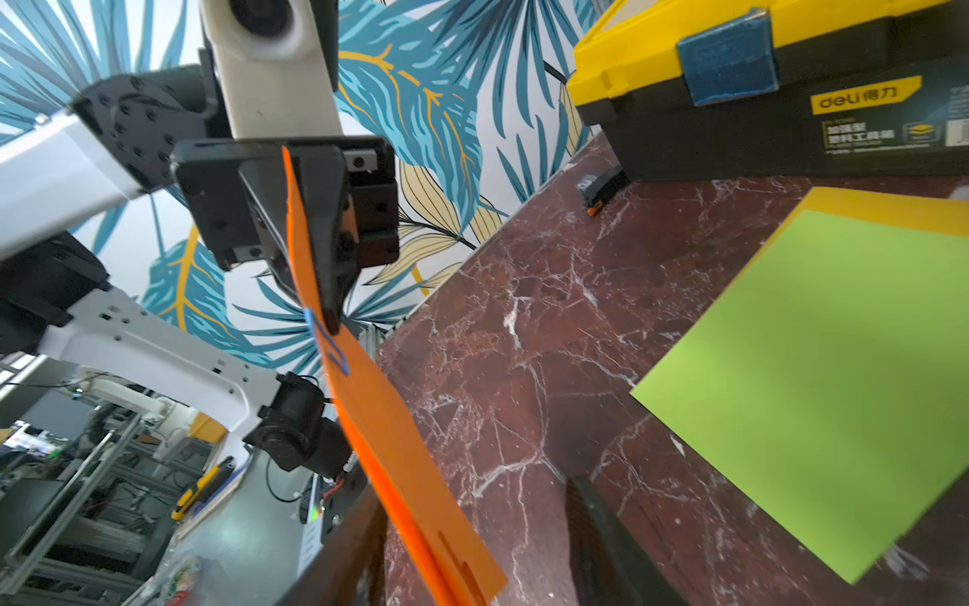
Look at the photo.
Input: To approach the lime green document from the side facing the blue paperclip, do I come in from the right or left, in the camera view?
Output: left
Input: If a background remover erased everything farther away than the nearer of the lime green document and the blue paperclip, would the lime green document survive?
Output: no
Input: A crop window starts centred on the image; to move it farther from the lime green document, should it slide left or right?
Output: left
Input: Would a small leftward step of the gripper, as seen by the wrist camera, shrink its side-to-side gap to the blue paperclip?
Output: yes
